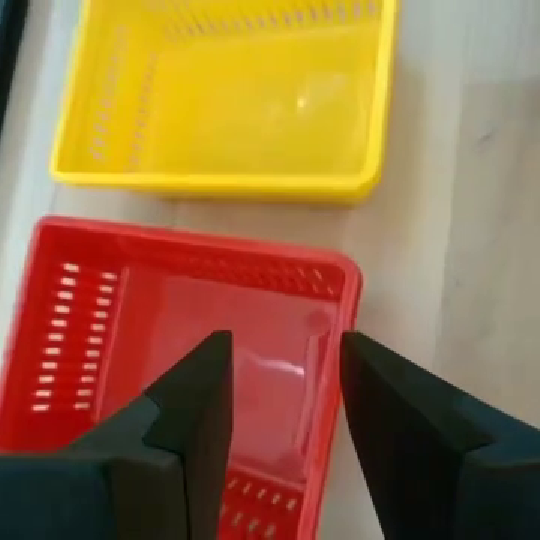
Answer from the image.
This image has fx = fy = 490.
Horizontally, the yellow basket located at (228, 98) is offset from the gripper to the left.
Counting only the direction the gripper points, the yellow basket located at (228, 98) is ahead of the jaw tips by 7 in.
With respect to the gripper tips, the lateral displacement of the red basket located at (132, 287) is 3 in to the left.
To be level with the red basket located at (132, 287), the gripper must still advance 6 in.
Per the wrist feed, pointing the jaws at the yellow basket located at (228, 98) needs a move up.
